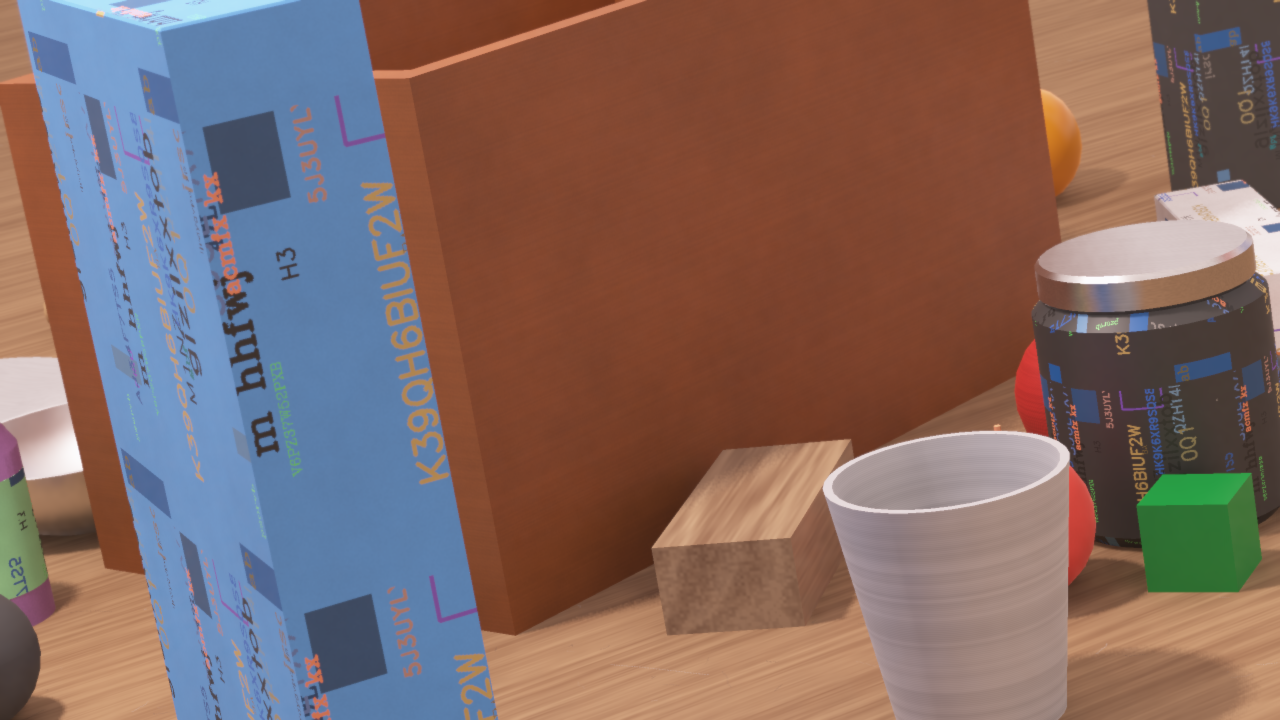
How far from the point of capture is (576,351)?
1.195 metres

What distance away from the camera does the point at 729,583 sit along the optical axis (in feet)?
3.733

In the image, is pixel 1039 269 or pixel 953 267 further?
pixel 953 267

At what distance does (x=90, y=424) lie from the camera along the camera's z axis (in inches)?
52.38

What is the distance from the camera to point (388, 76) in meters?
1.136

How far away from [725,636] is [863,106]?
283 millimetres

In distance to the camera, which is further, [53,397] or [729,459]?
[53,397]

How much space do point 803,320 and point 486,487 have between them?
193mm

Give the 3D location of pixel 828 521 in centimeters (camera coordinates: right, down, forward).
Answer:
(7.3, 6.2, 118.4)

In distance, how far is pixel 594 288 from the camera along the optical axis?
1.201 meters

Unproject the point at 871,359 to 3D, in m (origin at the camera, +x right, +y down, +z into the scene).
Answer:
(0.100, 0.000, 1.329)

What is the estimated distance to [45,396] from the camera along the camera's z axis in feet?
5.399

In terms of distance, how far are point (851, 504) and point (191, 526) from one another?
0.701ft

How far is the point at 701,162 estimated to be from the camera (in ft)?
4.075

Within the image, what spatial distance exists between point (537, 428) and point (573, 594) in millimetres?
70

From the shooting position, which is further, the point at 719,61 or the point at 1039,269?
the point at 719,61

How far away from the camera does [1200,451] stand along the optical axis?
3.721ft
